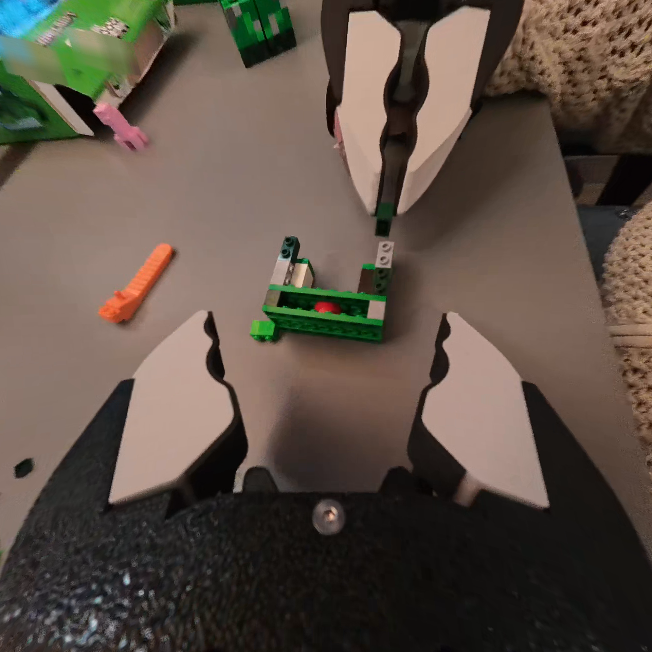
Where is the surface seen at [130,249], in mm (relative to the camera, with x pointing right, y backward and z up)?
(-169, -236, 66)

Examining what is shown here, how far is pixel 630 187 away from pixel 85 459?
0.640 meters

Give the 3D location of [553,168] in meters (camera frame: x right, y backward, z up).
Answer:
(0.157, -0.189, 0.108)

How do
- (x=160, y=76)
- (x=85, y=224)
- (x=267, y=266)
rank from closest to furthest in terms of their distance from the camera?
1. (x=267, y=266)
2. (x=85, y=224)
3. (x=160, y=76)

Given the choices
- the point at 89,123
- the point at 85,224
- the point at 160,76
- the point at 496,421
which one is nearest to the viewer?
the point at 496,421

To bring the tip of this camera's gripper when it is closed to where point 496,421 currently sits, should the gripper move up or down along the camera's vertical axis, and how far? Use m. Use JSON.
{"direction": "down", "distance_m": 0.034}

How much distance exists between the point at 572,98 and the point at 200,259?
12.72 inches

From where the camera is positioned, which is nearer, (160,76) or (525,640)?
(525,640)

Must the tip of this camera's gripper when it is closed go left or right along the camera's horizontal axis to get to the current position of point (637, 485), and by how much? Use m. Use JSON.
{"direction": "right", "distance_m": 0.131}

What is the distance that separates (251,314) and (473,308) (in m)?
0.140

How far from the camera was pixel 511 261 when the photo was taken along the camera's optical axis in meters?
0.168

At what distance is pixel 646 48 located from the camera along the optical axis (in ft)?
0.617

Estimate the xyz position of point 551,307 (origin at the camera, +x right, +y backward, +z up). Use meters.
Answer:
(0.126, -0.153, 0.011)

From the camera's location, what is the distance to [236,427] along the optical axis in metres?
0.070

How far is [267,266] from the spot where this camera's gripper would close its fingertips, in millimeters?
81

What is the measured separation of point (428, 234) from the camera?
0.187 meters

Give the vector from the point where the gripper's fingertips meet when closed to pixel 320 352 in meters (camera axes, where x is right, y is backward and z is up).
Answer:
(-0.004, -0.023, -0.025)

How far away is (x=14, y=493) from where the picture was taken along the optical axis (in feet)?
0.541

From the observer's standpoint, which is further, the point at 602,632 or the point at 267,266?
the point at 267,266

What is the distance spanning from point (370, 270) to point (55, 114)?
0.420 meters

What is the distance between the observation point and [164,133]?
0.304 meters

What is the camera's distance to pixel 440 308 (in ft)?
0.539

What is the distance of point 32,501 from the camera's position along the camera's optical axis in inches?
6.33

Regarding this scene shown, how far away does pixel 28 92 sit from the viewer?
0.291 metres

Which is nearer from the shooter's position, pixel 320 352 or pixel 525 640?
pixel 525 640

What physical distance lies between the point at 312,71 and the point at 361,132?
0.243 m

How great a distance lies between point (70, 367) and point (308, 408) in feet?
0.587
